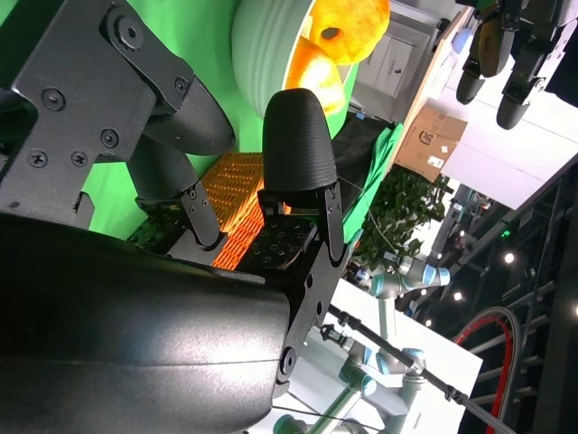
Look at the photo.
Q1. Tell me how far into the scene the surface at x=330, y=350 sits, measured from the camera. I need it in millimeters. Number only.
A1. 1661

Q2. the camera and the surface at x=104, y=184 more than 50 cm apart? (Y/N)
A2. N

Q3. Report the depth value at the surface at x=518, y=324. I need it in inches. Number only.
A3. 173.4

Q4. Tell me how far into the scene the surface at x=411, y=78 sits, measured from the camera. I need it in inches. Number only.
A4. 81.6

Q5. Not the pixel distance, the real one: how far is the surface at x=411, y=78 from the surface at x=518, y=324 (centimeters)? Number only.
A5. 387.1

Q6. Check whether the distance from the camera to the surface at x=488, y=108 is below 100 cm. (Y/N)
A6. N

